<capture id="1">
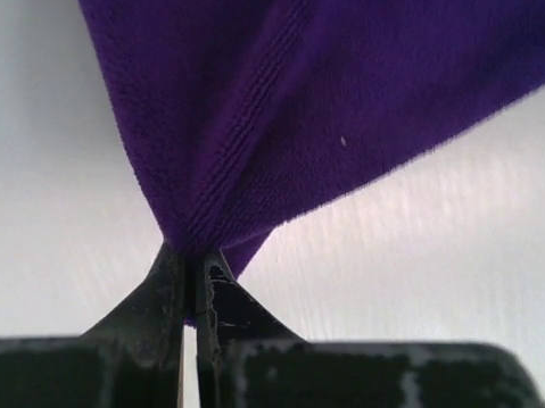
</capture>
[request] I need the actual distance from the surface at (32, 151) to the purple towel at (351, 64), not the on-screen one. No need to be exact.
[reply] Around 121 mm
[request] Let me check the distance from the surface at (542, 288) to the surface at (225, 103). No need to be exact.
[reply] Around 152 mm
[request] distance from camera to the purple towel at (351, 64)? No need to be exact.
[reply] Around 165 mm
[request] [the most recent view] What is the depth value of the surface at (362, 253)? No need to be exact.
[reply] Around 207 mm
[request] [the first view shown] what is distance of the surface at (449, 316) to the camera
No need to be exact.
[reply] Around 221 mm
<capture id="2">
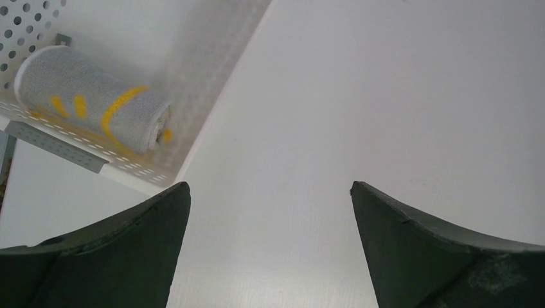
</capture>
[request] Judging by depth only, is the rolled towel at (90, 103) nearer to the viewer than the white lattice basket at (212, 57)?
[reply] Yes
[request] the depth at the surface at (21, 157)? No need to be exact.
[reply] Around 302 mm
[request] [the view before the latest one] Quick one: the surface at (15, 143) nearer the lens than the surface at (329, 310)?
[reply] Yes
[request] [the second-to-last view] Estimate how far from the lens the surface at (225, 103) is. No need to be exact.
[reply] Around 157 mm
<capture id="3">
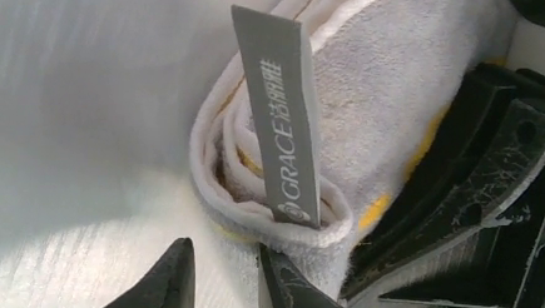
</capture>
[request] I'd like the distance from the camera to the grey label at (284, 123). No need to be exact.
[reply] Around 123 mm
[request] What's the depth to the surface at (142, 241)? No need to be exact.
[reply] Around 155 mm
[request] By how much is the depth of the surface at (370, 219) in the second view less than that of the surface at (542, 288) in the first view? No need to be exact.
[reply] 95 mm
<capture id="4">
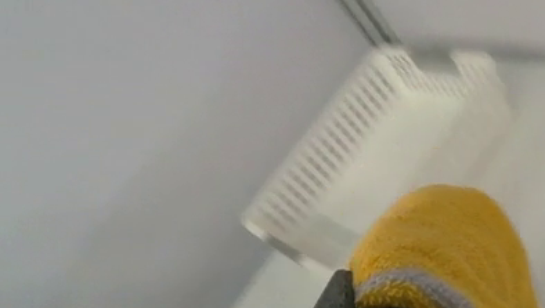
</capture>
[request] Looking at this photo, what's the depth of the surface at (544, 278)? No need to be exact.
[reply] Around 507 mm
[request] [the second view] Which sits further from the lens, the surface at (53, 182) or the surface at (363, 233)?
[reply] The surface at (53, 182)
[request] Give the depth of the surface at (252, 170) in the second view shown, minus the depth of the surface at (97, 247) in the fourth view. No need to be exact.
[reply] -400 mm
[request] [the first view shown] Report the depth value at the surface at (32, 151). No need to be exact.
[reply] Around 179 mm
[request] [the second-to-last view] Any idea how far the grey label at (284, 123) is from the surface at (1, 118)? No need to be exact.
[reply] Around 63 mm
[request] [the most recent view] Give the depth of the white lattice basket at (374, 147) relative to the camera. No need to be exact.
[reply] Around 796 mm
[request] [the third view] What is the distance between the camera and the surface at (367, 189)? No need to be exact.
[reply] Around 191 mm
